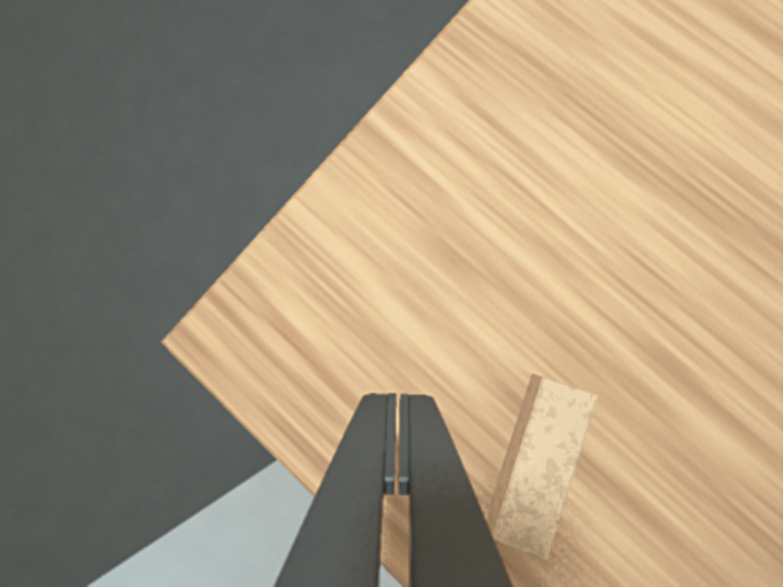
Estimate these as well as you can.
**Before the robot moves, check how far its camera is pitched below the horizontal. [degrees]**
81

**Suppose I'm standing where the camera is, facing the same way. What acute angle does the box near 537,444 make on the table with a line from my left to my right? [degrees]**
71

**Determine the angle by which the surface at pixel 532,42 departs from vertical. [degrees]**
90

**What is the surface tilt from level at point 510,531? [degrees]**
0

